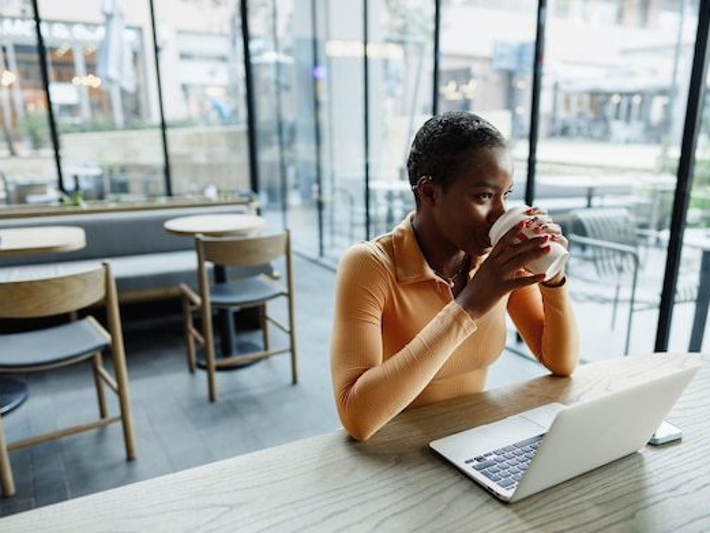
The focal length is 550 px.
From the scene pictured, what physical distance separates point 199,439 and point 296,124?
416cm

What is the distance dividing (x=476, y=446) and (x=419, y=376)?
0.47ft

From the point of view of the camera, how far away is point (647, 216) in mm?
3044

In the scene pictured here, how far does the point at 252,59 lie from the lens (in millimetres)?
5793

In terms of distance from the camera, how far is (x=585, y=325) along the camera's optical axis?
139 inches

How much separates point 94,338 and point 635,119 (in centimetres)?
299

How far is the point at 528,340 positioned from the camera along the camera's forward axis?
129 cm

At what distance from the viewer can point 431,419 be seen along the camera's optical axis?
0.98 meters

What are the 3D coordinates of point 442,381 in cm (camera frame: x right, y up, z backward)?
(18, -24, -114)

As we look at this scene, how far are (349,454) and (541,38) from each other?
8.80ft

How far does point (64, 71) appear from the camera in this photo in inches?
198

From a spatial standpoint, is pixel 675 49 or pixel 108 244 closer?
pixel 675 49

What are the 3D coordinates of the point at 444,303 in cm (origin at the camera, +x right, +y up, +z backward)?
(19, -8, -113)

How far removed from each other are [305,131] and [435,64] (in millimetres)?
2529

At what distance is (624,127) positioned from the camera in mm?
3177

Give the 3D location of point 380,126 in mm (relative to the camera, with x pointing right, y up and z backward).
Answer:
(241, 1298, -5046)

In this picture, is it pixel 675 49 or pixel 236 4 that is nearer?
pixel 675 49

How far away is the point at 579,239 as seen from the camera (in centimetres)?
337

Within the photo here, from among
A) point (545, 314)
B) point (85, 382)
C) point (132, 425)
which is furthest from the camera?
point (85, 382)

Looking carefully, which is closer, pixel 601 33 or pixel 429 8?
pixel 601 33

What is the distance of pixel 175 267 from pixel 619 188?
312 cm

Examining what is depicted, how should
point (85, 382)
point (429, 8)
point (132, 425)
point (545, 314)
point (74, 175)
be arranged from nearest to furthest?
1. point (545, 314)
2. point (132, 425)
3. point (85, 382)
4. point (429, 8)
5. point (74, 175)

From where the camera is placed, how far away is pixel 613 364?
124cm
